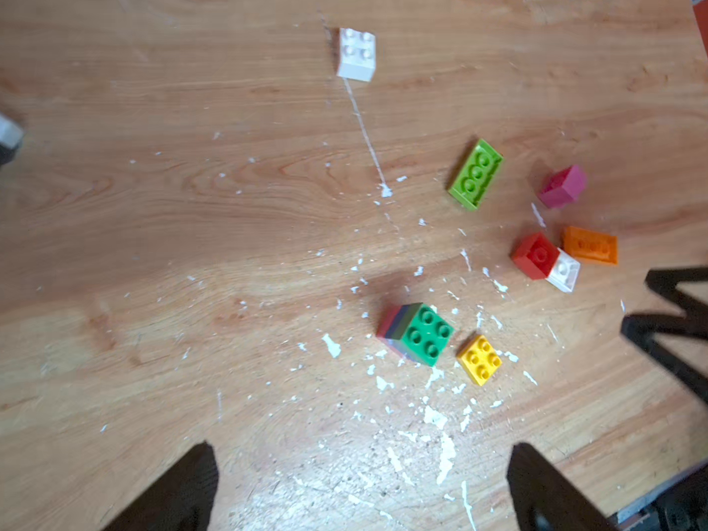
How much more forward travel do the fingers need to be level with the green brick located at (426, 333)?
Options: 59.5 cm | 6.4 cm | 28.3 cm | 13.4 cm
13.4 cm
You're trying to reach the green brick located at (426, 333). Move left or right?
Options: right | left
right
The white brick located at (356, 54) — how much sideways and how much up or down to line up?
Options: left: 0.4 cm and up: 11.4 cm | left: 0.4 cm and down: 11.4 cm
left: 0.4 cm and up: 11.4 cm
